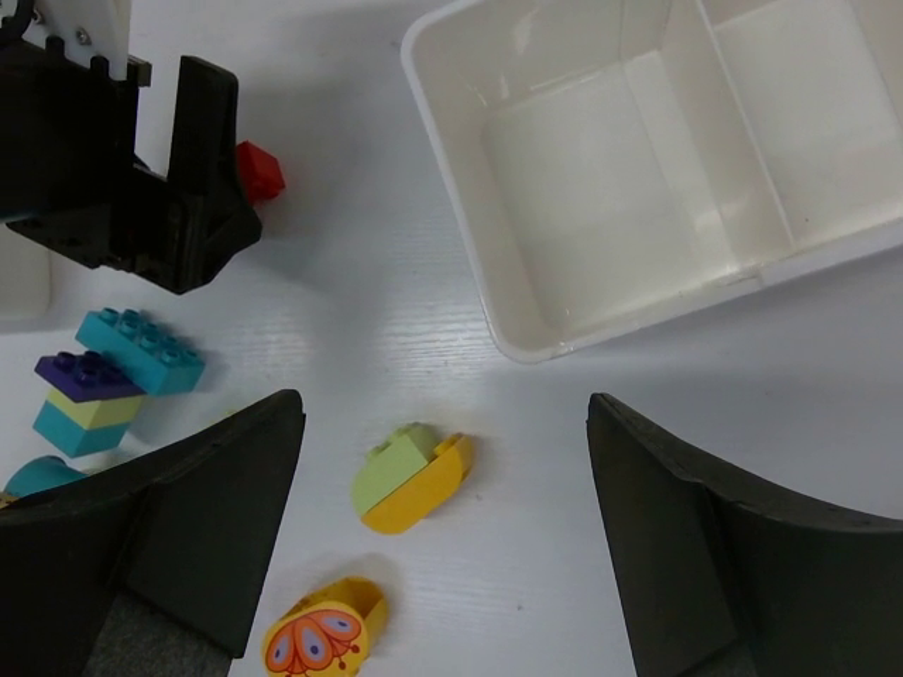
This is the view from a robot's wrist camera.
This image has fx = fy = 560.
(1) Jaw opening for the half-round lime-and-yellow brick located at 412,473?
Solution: 4.1 centimetres
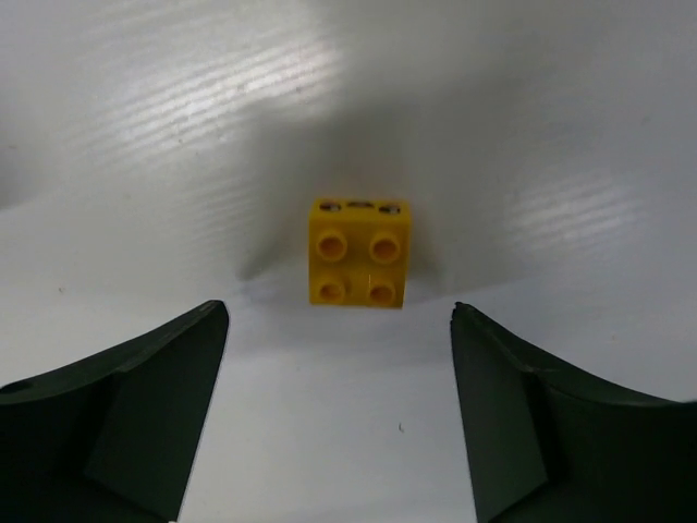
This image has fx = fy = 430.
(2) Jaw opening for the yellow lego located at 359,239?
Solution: 3.1 centimetres
